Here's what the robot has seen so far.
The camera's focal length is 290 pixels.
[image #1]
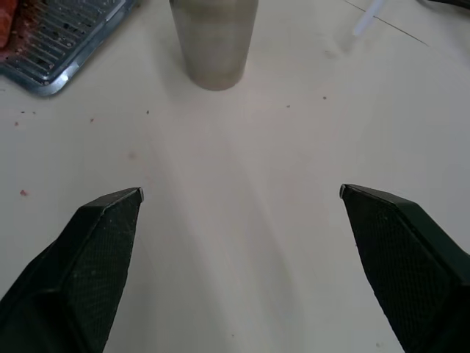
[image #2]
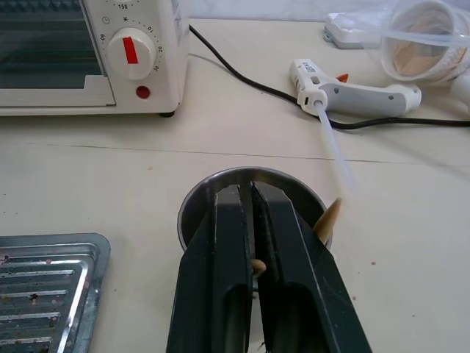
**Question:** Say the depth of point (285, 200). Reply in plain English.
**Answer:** I'd estimate 7.8 centimeters.

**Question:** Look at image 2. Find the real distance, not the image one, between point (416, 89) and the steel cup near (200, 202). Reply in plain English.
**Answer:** It comes to 28.2 centimeters.

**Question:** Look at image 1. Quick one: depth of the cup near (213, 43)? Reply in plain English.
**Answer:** 18.9 centimeters from the camera.

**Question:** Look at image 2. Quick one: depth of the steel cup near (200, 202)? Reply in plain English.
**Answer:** The steel cup near (200, 202) sits about 14.6 centimeters away.

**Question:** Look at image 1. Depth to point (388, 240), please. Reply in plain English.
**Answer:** Around 7.4 centimeters.

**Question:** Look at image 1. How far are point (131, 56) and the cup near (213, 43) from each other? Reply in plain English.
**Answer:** Close to 9.3 centimeters.

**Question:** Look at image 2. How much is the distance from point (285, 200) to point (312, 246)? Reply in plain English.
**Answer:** Straight line: 1.5 centimeters.

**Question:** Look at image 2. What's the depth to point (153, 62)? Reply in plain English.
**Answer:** It's about 24.5 centimeters away.

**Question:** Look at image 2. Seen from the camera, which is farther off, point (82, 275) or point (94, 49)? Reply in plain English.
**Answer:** Point (94, 49) is the farther one.

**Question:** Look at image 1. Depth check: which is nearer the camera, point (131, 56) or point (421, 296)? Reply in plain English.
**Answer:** Closer: point (421, 296)

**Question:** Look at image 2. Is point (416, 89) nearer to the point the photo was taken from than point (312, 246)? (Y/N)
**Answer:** N.

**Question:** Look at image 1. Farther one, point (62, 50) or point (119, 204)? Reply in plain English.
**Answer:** Point (62, 50) sits farther back.

